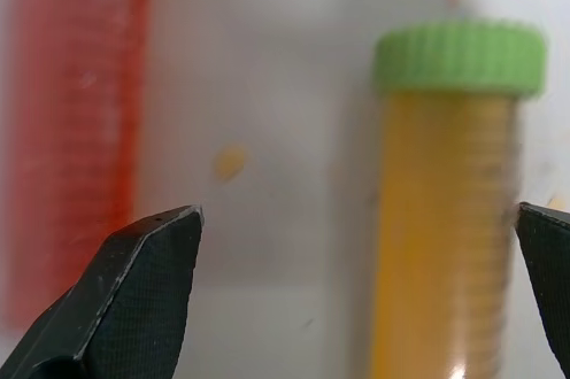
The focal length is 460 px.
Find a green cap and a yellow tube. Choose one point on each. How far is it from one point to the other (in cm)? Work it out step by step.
Green cap: pixel (456, 56), depth: about 8.7 cm
Yellow tube: pixel (448, 171), depth: about 9.2 cm
Offset in the image plane: about 2.2 cm
Depth offset = 9.2 - 8.7 = 0.5 cm
Total distance = sqrt(offset in the image plane^2 + depth offset^2) = sqrt(2.2^2 + 0.5^2) = 2.3 cm
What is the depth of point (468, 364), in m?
0.097
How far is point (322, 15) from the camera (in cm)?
11.0
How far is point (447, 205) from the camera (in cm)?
9.3
